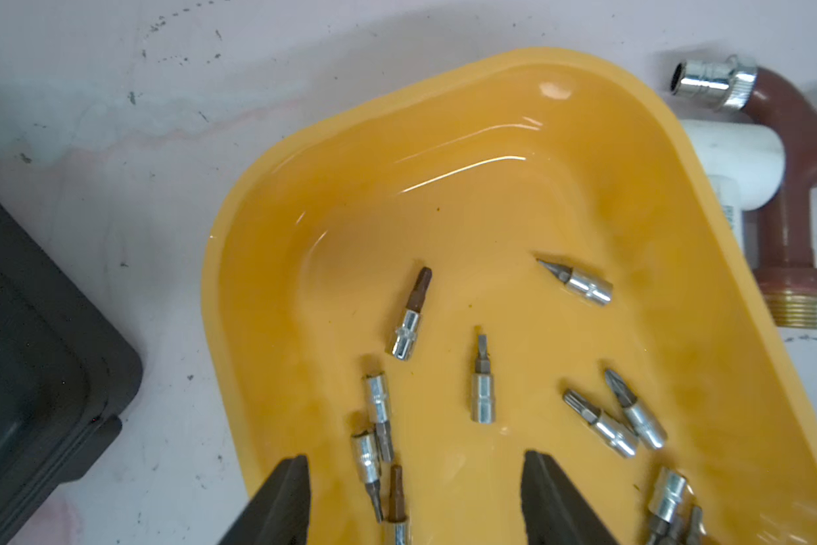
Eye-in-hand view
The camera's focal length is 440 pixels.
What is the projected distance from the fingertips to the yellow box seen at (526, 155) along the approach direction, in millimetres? 132 millimetres ahead.
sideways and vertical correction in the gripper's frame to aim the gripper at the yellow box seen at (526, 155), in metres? Shift 0.050 metres right and 0.026 metres up.
